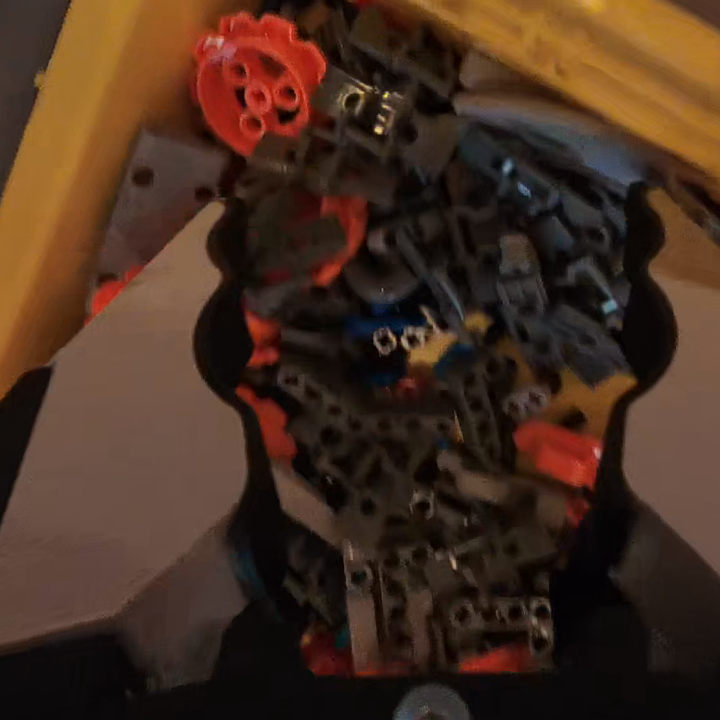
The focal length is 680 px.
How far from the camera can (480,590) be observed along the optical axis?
19.8cm

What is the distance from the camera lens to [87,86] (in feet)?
0.514

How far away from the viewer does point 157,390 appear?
0.298ft

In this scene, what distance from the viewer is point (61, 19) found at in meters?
0.208

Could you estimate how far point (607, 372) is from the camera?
17.8 centimetres

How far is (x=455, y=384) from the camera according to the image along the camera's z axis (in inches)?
7.36

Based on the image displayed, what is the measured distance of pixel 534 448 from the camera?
0.625ft
